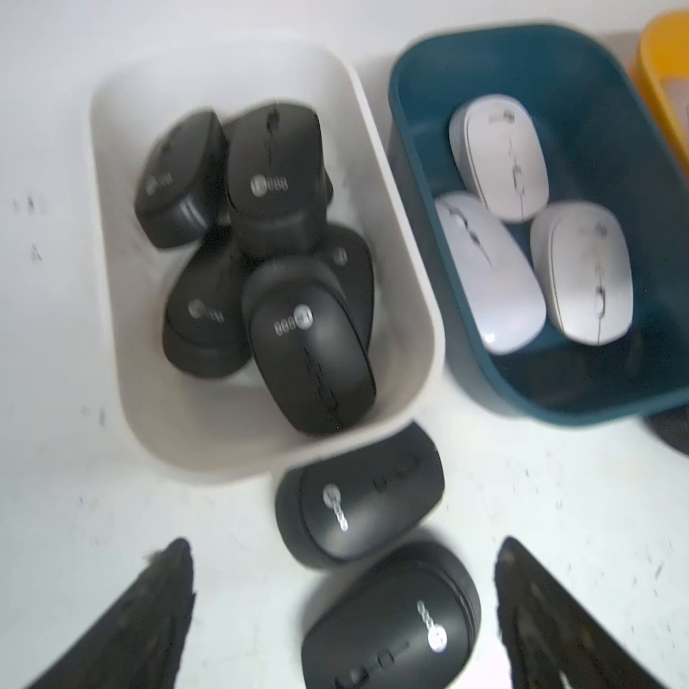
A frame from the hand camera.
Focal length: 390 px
Is the glossy black oval plastic mouse at (304, 336) nearer to the camera than the stray mouse at (499, 281), or the other way round?
the glossy black oval plastic mouse
Does the smooth white plastic tub at (215, 429) measure less than 300 mm from side to side?
yes
What's the camera's distance to the smooth white plastic tub at (215, 429)? (in millimeters)
about 236 mm
How far off is the glossy black oval plastic mouse at (304, 336) from the stray mouse at (499, 281)? (in millimeters)
about 135 mm
